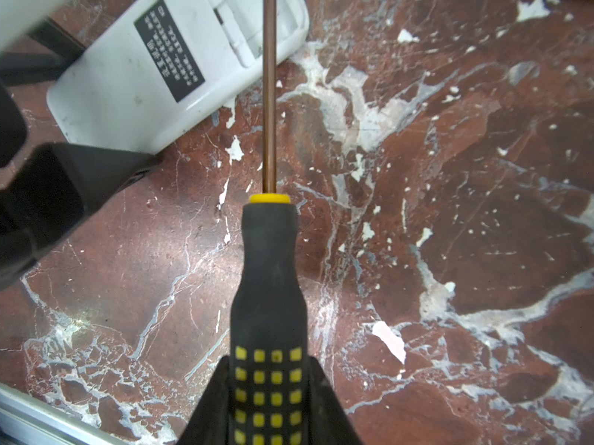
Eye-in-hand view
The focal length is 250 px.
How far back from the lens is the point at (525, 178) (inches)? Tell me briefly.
From where the picture was taken, the point at (525, 178) is about 5.3 in away.

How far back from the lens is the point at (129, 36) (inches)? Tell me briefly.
From where the picture was taken, the point at (129, 36) is about 4.2 in away.

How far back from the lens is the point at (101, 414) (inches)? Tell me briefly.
From where the picture was taken, the point at (101, 414) is about 6.8 in away.

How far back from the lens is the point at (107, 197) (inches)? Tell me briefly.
From where the picture was taken, the point at (107, 197) is about 2.9 in away.

